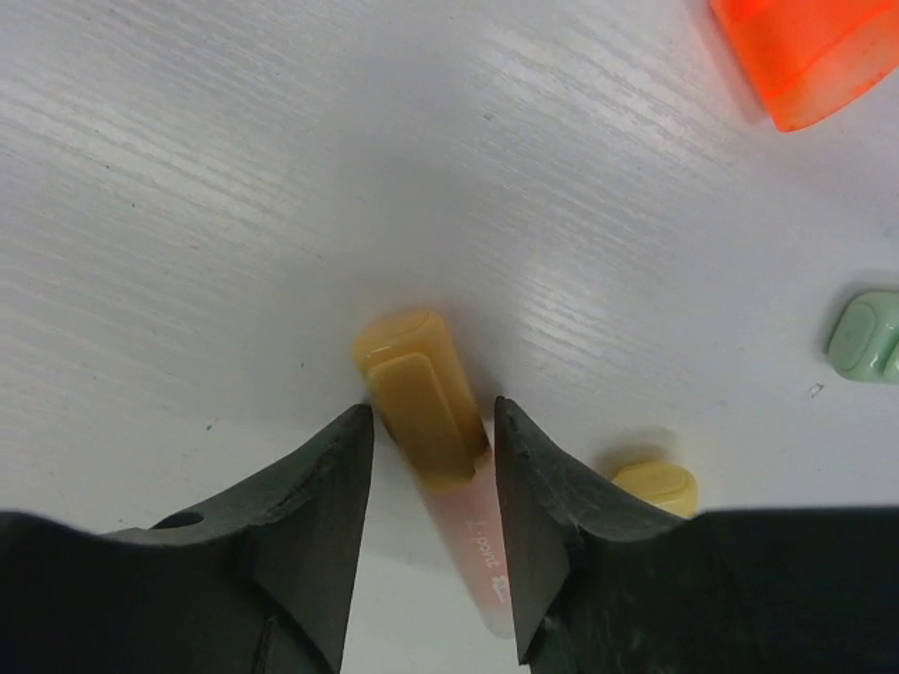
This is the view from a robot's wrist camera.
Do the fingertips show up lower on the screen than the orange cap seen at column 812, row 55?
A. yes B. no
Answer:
A. yes
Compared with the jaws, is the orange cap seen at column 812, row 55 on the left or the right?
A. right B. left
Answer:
A. right
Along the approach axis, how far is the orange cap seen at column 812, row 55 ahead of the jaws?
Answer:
26 millimeters
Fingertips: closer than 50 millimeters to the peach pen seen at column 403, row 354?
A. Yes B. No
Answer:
A. Yes
